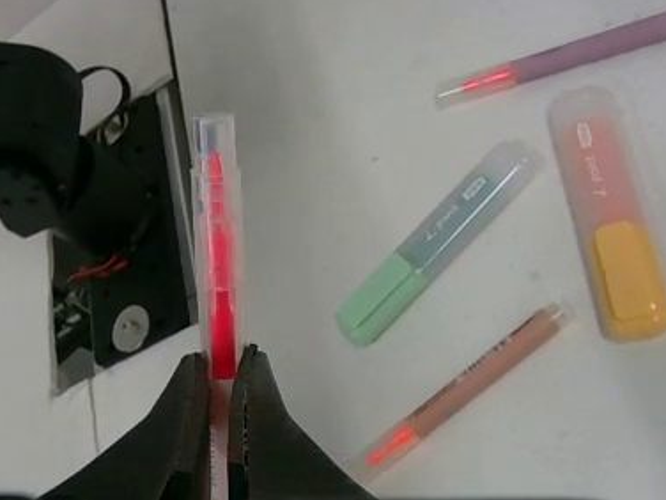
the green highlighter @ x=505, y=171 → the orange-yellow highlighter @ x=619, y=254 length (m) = 0.07
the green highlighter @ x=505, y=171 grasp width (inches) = 1
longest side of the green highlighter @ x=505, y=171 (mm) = 124
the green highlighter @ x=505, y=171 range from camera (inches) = 13
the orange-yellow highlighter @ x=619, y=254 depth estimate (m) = 0.27
